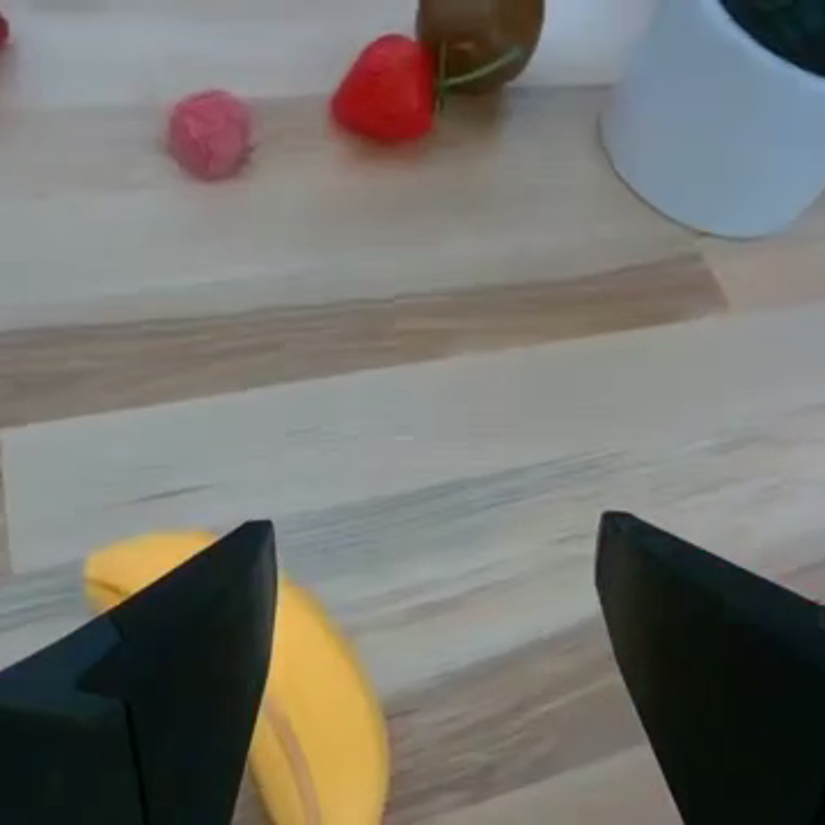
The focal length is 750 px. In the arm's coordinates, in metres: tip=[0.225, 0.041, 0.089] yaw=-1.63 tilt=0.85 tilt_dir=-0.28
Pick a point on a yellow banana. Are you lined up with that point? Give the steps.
Yellow banana: pixel (303, 686)
Where the gripper would land if lowered straight down: (333, 642)
Gap right in the image ≈ -0.006 m
Gap up in the image ≈ -0.009 m
Image right, in the arm's axes = (cos(yaw), sin(yaw)) = (cos(-1.63), sin(-1.63)) = (-0.059, -0.998)
Image up, in the arm's axes = (-sin(yaw), cos(yaw)) = (0.998, -0.059)
Move = gap right · image right + gap up · image up = -0.006 · (-0.059, -0.998) + (-0.009) · (0.998, -0.059) = (-0.009, 0.007) m
Goal = tip + move = (0.225, 0.041) + (-0.009, 0.007) = (0.216, 0.048) m
Length of the move = √((-0.009)² + 0.007²) = 0.011 m
Lined up (within 0.02 m)? 0.011 < 0.02, so yes
